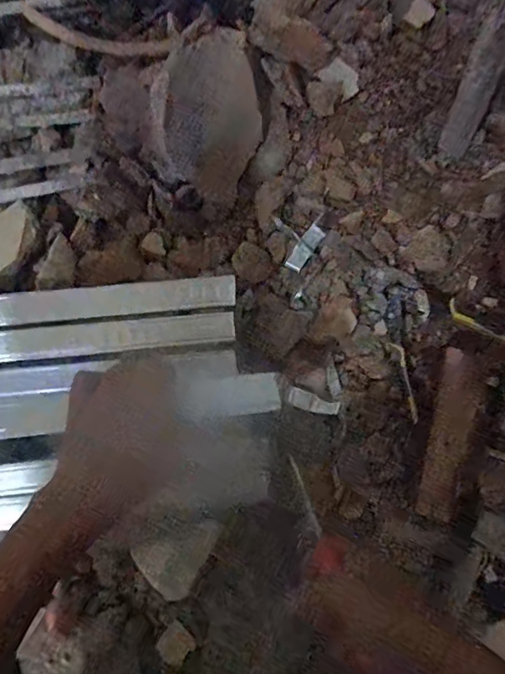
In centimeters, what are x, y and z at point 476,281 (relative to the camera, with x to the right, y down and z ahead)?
(28.8, -7.1, 61.7)

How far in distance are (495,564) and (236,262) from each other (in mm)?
520

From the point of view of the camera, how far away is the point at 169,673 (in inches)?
24.70

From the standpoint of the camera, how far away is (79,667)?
636mm

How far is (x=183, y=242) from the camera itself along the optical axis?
0.699 meters

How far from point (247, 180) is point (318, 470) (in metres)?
0.409

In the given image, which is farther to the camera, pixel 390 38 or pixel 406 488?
pixel 390 38

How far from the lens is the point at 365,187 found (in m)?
0.673

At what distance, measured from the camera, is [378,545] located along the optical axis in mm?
611

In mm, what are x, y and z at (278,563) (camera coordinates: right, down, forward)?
(35, 297, 632)

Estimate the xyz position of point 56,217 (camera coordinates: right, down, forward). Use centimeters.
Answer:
(-29.0, -17.7, 71.0)

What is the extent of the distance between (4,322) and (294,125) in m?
0.466

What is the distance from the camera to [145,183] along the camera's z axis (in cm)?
70.7

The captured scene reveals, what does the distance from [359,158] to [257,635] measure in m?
0.668

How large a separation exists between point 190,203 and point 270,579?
0.528m

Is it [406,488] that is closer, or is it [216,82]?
[406,488]

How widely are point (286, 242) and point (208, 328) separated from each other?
0.183 meters

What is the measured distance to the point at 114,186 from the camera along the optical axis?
0.712m

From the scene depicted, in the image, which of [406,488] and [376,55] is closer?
[406,488]

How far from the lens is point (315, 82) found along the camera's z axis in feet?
2.213

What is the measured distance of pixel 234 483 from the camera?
630mm
